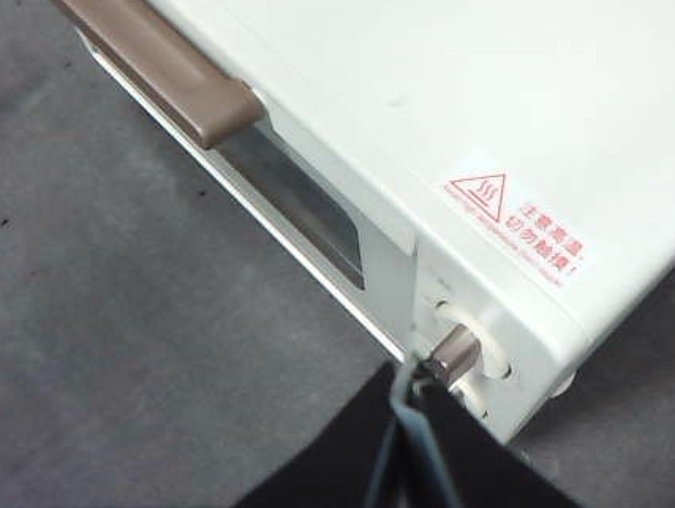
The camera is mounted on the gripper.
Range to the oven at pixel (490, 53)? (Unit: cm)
The depth is 24.9cm.
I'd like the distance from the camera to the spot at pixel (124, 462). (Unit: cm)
It's 39.9cm away.
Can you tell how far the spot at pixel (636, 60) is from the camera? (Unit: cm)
Looks like 24.5cm.
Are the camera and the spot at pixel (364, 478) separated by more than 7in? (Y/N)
N
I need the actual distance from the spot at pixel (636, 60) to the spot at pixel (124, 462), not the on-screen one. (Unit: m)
Best guess: 0.323m.
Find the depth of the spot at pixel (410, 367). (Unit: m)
Estimated at 0.125m.
